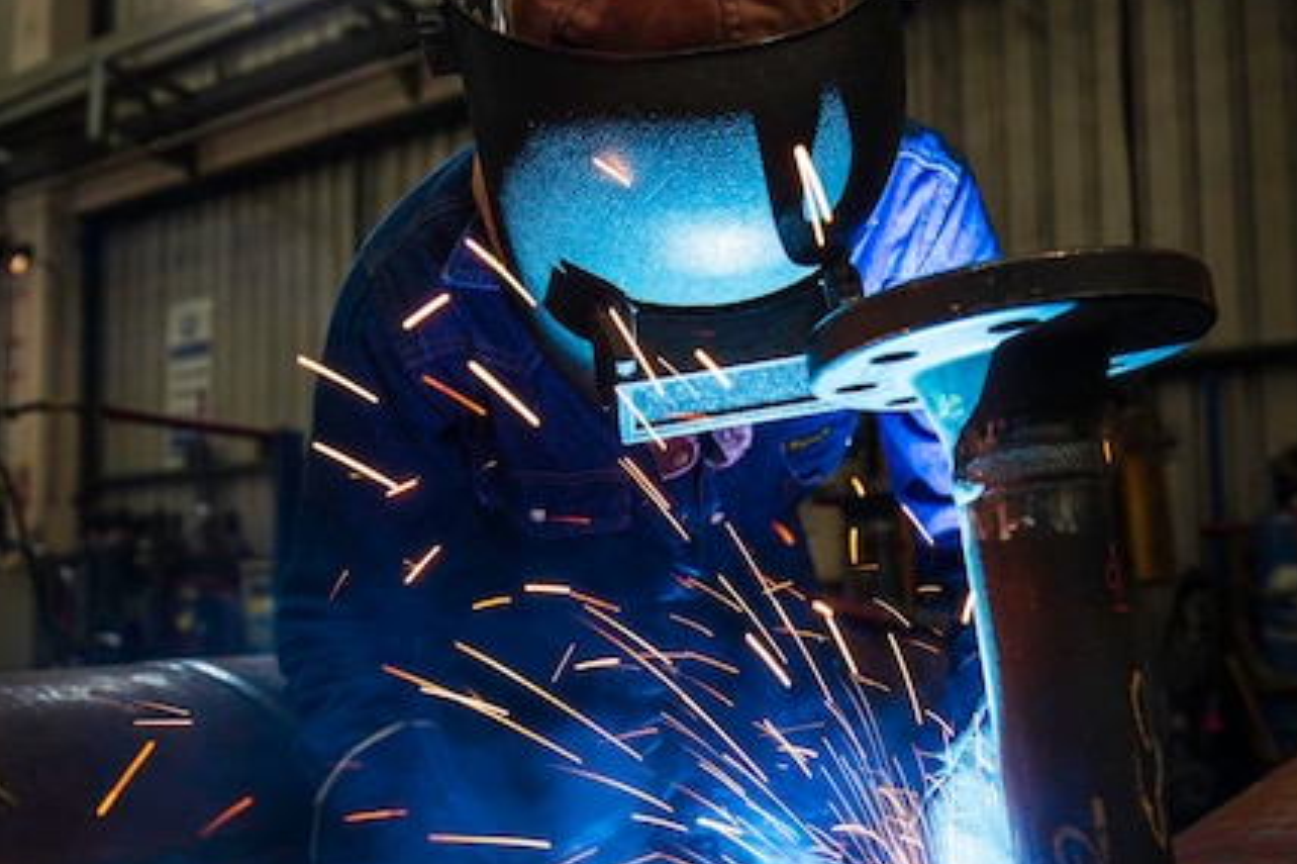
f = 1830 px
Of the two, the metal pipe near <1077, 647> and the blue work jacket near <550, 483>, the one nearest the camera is the metal pipe.
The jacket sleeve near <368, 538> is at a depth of 1.4 metres.
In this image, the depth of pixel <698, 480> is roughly 1.5 metres.
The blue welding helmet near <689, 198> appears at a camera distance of 1.1 metres.
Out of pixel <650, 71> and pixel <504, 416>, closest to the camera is pixel <650, 71>.
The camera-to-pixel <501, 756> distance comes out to 1.5 metres.
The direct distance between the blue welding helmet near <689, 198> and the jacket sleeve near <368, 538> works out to 0.4 metres.
